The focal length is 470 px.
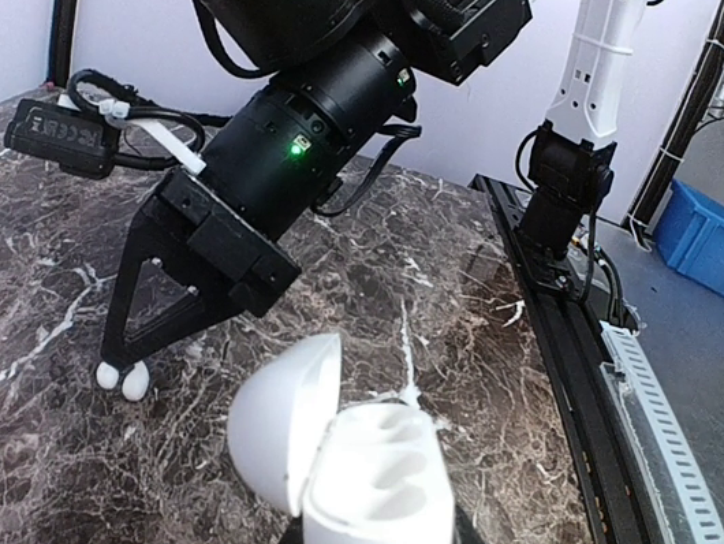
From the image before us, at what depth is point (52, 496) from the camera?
0.160m

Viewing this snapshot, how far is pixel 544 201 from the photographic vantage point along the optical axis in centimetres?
48.1

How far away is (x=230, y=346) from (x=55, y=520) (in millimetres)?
146

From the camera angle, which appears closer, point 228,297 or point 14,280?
point 228,297

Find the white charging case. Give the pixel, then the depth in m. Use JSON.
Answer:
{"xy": [373, 498], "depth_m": 0.064}

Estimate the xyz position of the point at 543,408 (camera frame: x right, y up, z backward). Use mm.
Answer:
(125, -94, -299)

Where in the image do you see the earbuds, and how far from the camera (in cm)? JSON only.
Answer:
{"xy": [135, 384], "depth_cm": 21.6}

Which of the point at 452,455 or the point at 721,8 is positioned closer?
the point at 452,455

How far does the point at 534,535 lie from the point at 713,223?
1.959 feet

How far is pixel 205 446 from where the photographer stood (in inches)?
8.35

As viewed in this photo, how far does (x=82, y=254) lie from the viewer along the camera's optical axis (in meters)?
0.301

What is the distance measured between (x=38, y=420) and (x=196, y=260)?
0.120 metres

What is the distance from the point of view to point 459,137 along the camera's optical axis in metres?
0.681

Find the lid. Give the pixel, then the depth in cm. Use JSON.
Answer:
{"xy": [277, 421], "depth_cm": 6.7}

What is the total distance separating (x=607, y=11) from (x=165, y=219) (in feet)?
1.265

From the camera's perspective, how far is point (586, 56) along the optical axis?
36.4cm

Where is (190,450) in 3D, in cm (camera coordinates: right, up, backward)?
(-8.4, -8.6, -20.7)

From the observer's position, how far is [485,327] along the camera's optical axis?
36.4 cm

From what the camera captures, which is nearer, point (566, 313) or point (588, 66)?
point (588, 66)

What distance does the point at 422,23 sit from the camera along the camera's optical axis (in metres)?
0.192
